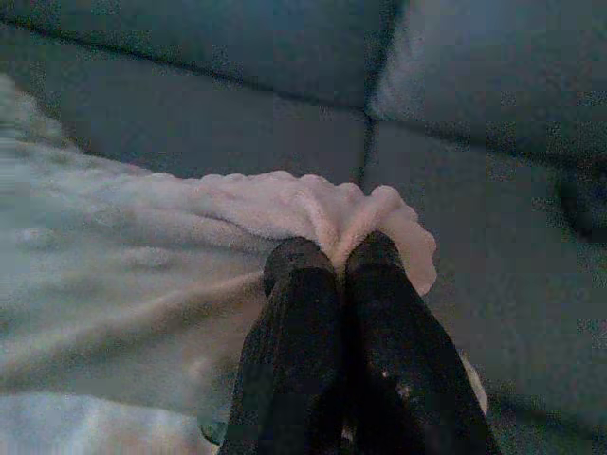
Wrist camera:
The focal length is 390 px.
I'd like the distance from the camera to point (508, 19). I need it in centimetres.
37.7 centimetres
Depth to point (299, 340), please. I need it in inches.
2.4 inches
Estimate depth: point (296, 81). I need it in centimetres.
45.1 centimetres
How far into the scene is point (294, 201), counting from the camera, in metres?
0.103 metres
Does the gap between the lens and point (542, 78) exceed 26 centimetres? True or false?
True
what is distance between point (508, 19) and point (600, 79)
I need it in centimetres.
11.2 centimetres
